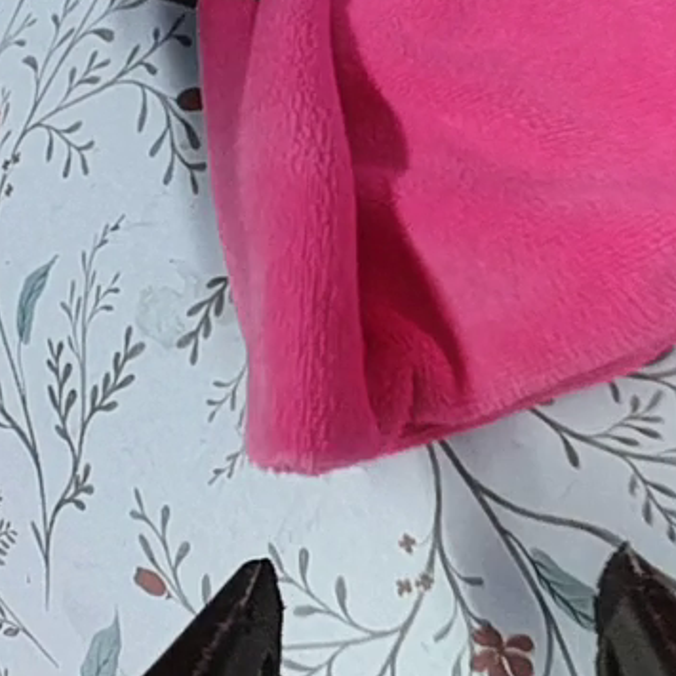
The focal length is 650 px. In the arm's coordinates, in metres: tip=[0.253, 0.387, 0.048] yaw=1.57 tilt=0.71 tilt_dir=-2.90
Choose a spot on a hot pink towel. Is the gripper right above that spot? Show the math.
Hot pink towel: pixel (600, 88)
Where the gripper would land: (477, 540)
Error right in the image ≈ 0.033 m
Error up in the image ≈ 0.095 m
Image right, in the arm's axes = (cos(yaw), sin(yaw)) = (cos(1.57), sin(1.57)) = (0.001, 1.000)
Image up, in the arm's axes = (-sin(yaw), cos(yaw)) = (-1.000, 0.001)
Move = error right × image right + error up × image up = 0.033 × (0.001, 1.000) + 0.095 × (-1.000, 0.001) = (-0.095, 0.033) m
Goal = tip + move = (0.253, 0.387) + (-0.095, 0.033) = (0.158, 0.420) m
Length of the move = √((-0.095)² + 0.033²) = 0.101 m
Lined up (within 0.02 m)? 0.101 ≥ 0.02, so no
